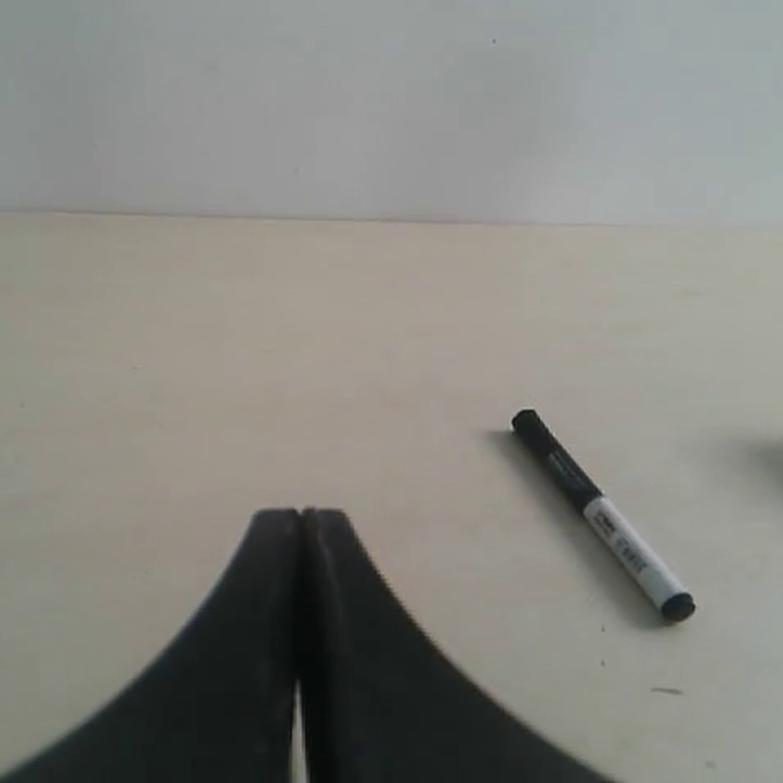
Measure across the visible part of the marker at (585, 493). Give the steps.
Actual size ≈ 14.2 cm
Endpoints: (519, 413), (687, 617)
Size in pixels = √((687 − 519)² + (617 − 413)²) = 264 px
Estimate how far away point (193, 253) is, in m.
0.624
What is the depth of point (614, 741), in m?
0.310
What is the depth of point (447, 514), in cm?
40.6
